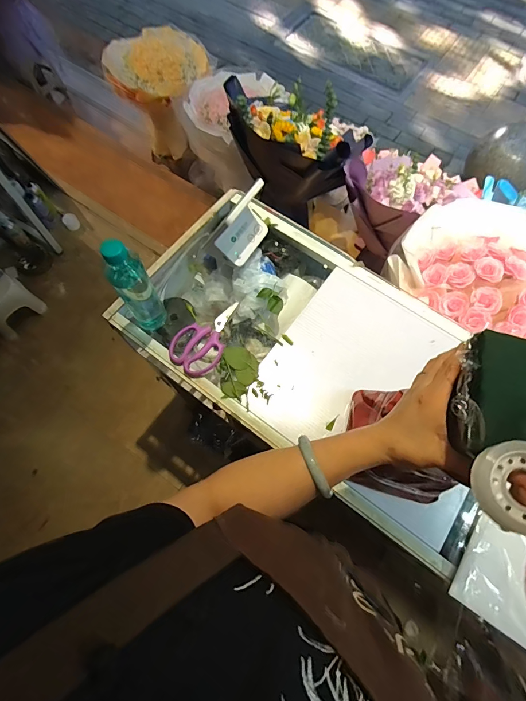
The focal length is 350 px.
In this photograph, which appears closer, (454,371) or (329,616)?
(329,616)

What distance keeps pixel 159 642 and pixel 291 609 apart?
8.7cm

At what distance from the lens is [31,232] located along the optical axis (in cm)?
145.7

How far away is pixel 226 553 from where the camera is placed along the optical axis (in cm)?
24.1

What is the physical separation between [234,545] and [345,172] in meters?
1.12

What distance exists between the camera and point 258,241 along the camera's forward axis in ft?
2.28

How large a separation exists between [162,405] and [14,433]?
529 millimetres

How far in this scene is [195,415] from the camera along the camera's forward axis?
4.181 feet

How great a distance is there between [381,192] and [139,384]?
43.54 inches

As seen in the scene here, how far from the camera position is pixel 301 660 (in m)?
0.21

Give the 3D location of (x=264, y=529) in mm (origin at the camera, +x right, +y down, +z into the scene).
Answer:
(1, 149, 288)

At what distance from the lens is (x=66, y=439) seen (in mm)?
1278

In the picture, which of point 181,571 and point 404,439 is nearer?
point 181,571

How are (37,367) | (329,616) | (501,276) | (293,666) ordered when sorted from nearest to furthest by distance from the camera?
(293,666)
(329,616)
(501,276)
(37,367)

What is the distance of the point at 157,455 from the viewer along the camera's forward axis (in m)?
1.28

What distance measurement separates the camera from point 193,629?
0.20m

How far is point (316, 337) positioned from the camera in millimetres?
646

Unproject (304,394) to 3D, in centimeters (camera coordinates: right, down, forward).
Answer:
(7.3, 7.7, 60.9)

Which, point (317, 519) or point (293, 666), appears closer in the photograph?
point (293, 666)

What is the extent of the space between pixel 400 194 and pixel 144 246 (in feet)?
3.71

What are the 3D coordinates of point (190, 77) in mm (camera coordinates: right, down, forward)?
(-346, -1305, 1632)

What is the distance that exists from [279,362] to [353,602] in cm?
39.7

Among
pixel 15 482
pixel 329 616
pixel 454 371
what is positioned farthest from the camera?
pixel 15 482
